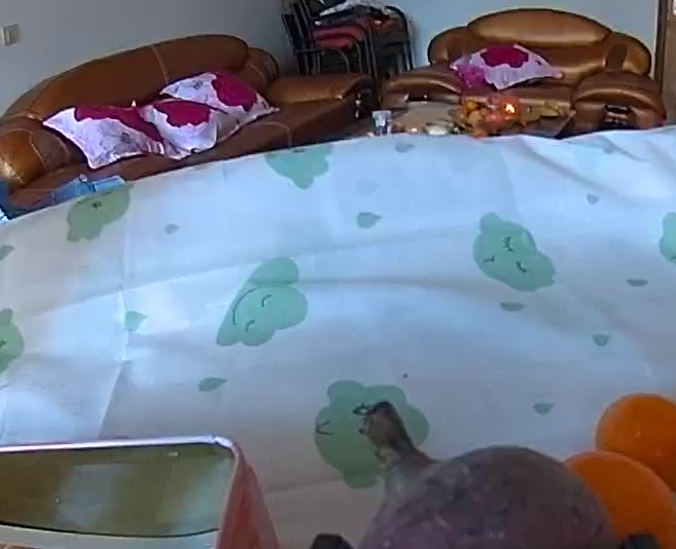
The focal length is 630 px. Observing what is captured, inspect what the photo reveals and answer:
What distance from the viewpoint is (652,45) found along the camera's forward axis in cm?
360.2

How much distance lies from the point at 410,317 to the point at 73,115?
2.36 meters

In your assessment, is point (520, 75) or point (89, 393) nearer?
point (89, 393)

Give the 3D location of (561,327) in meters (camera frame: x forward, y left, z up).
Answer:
(0.283, -0.105, -0.024)

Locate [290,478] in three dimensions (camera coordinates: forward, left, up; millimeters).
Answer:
(220, 19, -73)

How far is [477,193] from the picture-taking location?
380 millimetres

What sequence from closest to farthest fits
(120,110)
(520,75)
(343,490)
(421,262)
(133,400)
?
(343,490) → (133,400) → (421,262) → (120,110) → (520,75)

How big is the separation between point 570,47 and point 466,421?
3.70 metres

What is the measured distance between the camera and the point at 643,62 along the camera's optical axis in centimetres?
332.4

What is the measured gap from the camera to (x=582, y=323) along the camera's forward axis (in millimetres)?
284

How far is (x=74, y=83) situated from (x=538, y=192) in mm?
2680

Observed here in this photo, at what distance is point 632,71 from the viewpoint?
331.4 cm

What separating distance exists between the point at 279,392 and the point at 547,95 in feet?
10.30

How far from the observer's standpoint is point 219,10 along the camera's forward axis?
370.7 centimetres

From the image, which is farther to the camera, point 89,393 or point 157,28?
point 157,28

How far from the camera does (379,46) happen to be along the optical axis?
388.5 cm

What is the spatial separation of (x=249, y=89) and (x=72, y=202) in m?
2.88

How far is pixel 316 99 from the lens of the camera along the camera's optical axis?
336.7 cm

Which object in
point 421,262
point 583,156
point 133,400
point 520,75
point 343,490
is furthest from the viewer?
point 520,75

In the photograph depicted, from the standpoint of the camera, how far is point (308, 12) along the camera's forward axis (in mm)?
3947

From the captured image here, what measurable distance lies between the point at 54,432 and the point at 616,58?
3.78 meters

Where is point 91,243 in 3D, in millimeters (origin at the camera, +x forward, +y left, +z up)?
(367, 153, 24)
